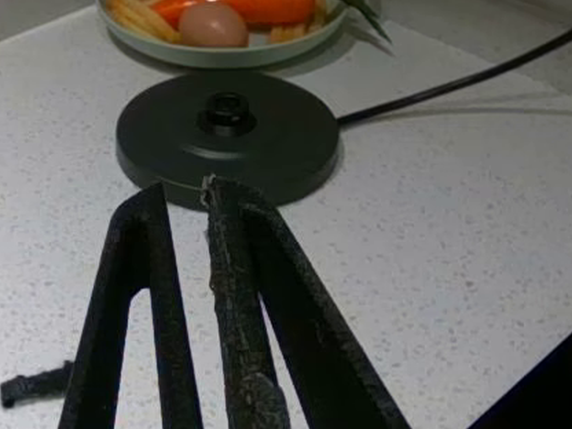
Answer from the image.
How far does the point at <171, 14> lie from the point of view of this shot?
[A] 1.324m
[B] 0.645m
B

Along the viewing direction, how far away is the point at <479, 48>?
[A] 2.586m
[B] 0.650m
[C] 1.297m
B

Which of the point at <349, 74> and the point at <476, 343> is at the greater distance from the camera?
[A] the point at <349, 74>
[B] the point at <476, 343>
A

